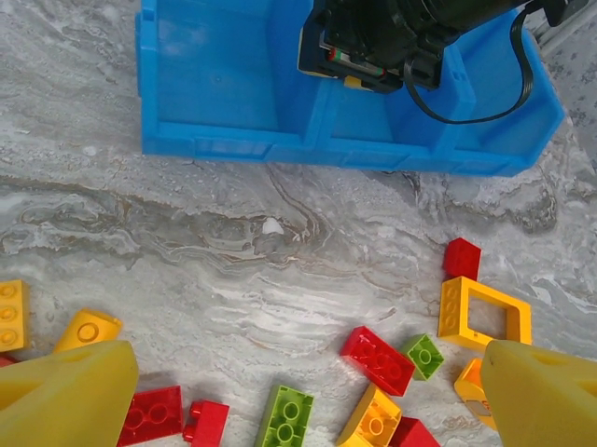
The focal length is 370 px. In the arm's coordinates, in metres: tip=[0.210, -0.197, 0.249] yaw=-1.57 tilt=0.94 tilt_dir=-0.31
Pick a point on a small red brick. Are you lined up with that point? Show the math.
Small red brick: pixel (462, 258)
Where the gripper would land, going straight down: (197, 381)
Gap right in the picture ≈ 0.270 m
Gap up in the picture ≈ 0.129 m
Picture right, in the arm's axes = (cos(yaw), sin(yaw)) = (cos(-1.57), sin(-1.57)) = (0.001, -1.000)
Picture up, in the arm's axes = (-sin(yaw), cos(yaw)) = (1.000, 0.001)
Move = gap right * picture right + gap up * picture up = 0.270 * (0.001, -1.000) + 0.129 * (1.000, 0.001) = (0.129, -0.270) m
New position = tip + move = (0.210, -0.197) + (0.129, -0.270) = (0.339, -0.467) m
Distance to move = sqrt(0.129^2 + (-0.270)^2) = 0.299 m
Lined up (within 0.02 m)? 0.299 >= 0.02, so no
